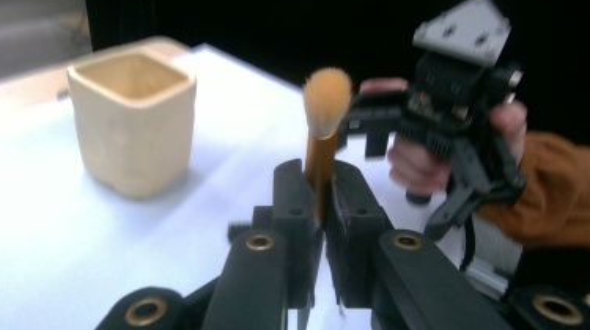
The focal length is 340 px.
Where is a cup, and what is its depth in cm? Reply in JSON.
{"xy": [134, 120], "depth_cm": 26.4}
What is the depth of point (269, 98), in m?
0.543
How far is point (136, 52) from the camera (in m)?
0.321
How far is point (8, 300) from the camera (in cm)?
23.5
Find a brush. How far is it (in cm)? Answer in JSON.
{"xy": [326, 102], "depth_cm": 7.5}
